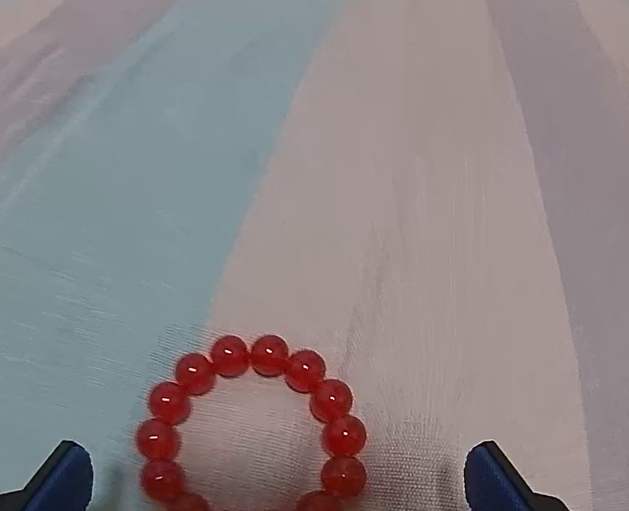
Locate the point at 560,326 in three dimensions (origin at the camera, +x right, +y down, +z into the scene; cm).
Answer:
(10.5, 2.7, 17.6)

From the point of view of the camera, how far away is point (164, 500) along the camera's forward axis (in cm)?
11.8

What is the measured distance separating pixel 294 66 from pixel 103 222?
169 mm

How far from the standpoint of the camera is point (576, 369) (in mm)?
162

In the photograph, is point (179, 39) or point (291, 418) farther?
point (179, 39)

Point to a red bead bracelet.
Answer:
(168, 405)

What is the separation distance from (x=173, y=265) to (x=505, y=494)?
0.14m

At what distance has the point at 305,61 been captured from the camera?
0.30m

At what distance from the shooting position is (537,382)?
157mm

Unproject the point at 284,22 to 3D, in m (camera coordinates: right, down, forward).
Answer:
(-0.021, -0.187, 0.338)

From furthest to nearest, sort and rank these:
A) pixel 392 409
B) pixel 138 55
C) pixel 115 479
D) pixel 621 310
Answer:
pixel 138 55
pixel 621 310
pixel 392 409
pixel 115 479

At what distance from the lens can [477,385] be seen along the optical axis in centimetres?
15.5

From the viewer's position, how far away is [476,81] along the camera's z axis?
0.998 ft

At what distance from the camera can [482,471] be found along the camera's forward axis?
104mm

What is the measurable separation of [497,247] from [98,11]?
1.323ft

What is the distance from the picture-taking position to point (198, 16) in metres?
0.34

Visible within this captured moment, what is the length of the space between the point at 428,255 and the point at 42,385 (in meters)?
0.16

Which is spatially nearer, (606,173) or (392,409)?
(392,409)
